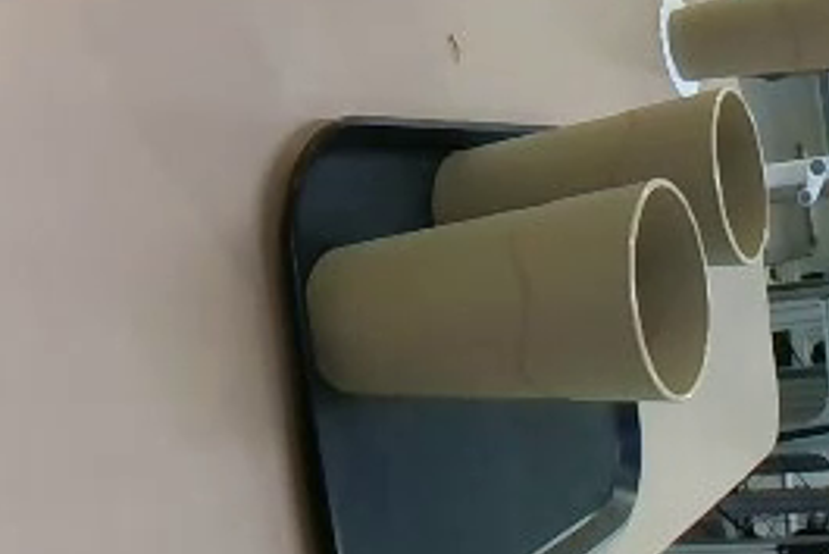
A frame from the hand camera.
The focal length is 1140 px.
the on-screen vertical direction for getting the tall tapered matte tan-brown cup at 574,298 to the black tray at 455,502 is down
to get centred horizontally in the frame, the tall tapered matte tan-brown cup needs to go left.
